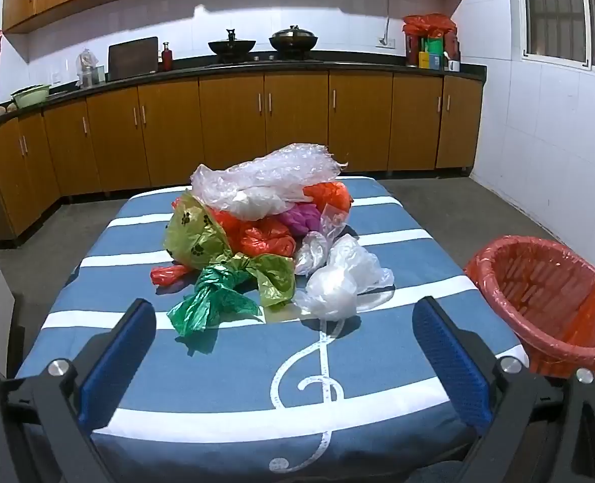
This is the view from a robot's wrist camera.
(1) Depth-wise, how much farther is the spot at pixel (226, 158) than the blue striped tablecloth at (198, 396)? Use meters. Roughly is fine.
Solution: 1.5 meters
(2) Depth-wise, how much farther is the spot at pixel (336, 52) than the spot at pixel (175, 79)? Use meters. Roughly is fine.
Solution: 0.5 meters
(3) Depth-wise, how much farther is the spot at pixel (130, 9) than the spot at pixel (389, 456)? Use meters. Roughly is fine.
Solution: 1.4 meters
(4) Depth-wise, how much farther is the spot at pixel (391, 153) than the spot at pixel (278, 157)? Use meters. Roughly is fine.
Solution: 1.5 meters
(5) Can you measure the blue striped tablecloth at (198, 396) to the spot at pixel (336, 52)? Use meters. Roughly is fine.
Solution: 2.4 meters
